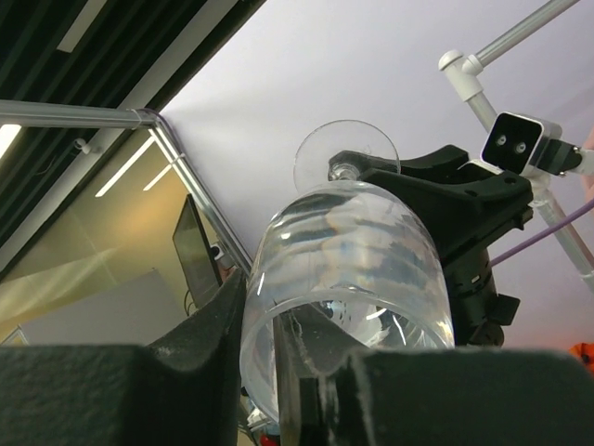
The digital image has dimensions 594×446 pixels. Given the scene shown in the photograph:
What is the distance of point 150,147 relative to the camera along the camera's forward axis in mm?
2895

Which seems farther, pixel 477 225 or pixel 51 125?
pixel 51 125

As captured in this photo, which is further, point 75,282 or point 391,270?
point 75,282

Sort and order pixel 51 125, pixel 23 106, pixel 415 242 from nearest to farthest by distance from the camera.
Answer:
pixel 415 242, pixel 23 106, pixel 51 125

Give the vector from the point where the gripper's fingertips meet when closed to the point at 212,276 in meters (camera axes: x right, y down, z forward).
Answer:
(-0.152, 0.084, 0.620)

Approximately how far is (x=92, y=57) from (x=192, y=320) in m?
2.564

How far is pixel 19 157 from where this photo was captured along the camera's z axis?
2624 mm

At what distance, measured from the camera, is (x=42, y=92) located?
2.158 meters

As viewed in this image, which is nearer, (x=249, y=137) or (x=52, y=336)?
(x=249, y=137)

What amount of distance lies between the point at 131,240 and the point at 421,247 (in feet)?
10.679

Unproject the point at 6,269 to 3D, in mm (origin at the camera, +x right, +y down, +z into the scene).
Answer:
(-2889, 465, 3719)

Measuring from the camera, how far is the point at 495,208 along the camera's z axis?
0.892 feet

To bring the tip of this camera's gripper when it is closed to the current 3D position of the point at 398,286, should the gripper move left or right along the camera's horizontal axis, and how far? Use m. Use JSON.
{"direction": "right", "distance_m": 0.043}

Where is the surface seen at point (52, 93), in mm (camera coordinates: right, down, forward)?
(-1425, -756, 2219)

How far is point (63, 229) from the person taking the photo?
10.996ft

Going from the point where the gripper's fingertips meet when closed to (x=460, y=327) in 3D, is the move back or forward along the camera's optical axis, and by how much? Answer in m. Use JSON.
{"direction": "forward", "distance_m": 0.202}

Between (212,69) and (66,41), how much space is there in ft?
5.269

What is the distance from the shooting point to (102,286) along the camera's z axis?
10.807ft

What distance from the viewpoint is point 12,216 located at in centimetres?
320.8

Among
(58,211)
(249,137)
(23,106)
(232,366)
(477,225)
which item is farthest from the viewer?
(58,211)

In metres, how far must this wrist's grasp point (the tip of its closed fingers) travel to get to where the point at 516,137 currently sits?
0.274

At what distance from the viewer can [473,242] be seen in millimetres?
278

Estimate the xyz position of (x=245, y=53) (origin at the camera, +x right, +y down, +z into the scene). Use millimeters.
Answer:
(-108, -352, 830)

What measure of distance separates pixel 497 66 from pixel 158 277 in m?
2.737

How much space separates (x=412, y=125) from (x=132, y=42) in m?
2.118

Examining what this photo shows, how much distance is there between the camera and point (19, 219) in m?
3.338

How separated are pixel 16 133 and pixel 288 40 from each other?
92.37 inches
